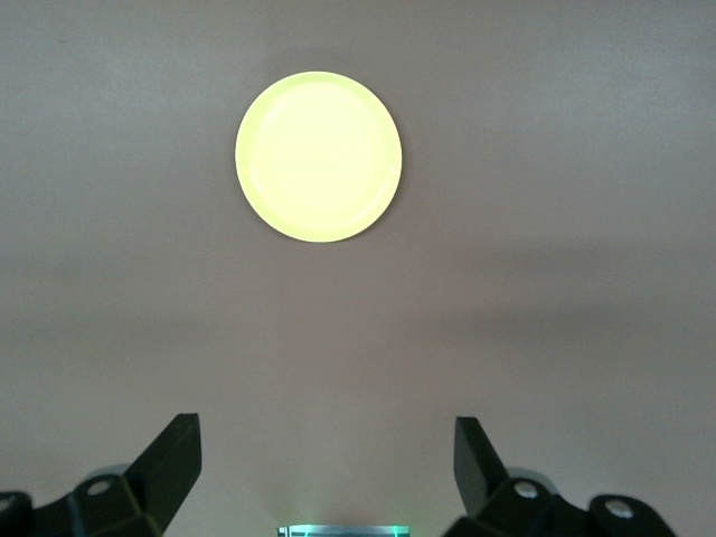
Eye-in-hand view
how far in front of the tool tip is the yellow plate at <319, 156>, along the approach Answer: About 35.1 centimeters.
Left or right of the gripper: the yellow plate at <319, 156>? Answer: Left.
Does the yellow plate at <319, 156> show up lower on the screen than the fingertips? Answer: No.
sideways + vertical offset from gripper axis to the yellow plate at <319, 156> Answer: Left 3.3 centimeters / up 15.1 centimeters.
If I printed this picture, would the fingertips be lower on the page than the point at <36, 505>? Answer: No.
